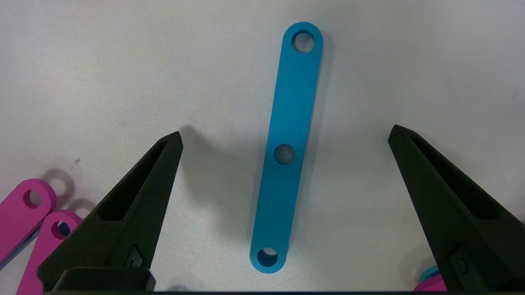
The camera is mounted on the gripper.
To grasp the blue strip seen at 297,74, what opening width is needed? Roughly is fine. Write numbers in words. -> Two centimetres
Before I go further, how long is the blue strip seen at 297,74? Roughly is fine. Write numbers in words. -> Twelve centimetres
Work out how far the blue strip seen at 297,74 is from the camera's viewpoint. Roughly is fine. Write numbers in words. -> Twelve centimetres
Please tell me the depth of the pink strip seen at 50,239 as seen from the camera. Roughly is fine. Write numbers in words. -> Thirteen centimetres
